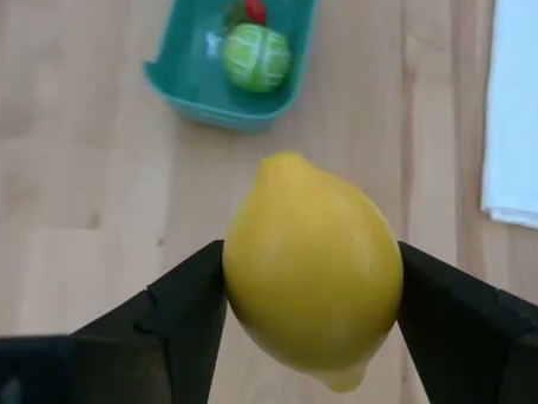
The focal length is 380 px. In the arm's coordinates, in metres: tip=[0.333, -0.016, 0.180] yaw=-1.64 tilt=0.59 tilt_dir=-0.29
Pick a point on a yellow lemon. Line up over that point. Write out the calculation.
Yellow lemon: at (313, 267)
Going straight down, the gripper lands at: (313, 261)
Error right in the picture ≈ -0.007 m
Error up in the picture ≈ -0.002 m
Picture right, in the arm's axes = (cos(yaw), sin(yaw)) = (cos(-1.64), sin(-1.64)) = (-0.069, -0.998)
Picture up, in the arm's axes = (-sin(yaw), cos(yaw)) = (0.998, -0.069)
Move = error right × picture right + error up × picture up = -0.007 × (-0.069, -0.998) + (-0.002) × (0.998, -0.069) = (-0.002, 0.007) m
New position = tip + move = (0.333, -0.016) + (-0.002, 0.007) = (0.331, -0.009) m
Length of the move = √((-0.002)² + 0.007²) = 0.007 m
Lined up to begin with (within 0.02 m)? 0.007 < 0.02, so yes
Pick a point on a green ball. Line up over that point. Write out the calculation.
Green ball: at (255, 51)
Going straight down, the gripper lands at: (313, 261)
Error right in the picture ≈ -0.008 m
Error up in the picture ≈ 0.155 m
Picture right, in the arm's axes = (cos(yaw), sin(yaw)) = (cos(-1.64), sin(-1.64)) = (-0.069, -0.998)
Picture up, in the arm's axes = (-sin(yaw), cos(yaw)) = (0.998, -0.069)
Move = error right × picture right + error up × picture up = -0.008 × (-0.069, -0.998) + 0.155 × (0.998, -0.069) = (0.155, -0.003) m
New position = tip + move = (0.333, -0.016) + (0.155, -0.003) = (0.488, -0.019) m
Length of the move = √(0.155² + (-0.003)²) = 0.155 m
Lined up to begin with (within 0.02 m)? 0.155 ≥ 0.02, so no
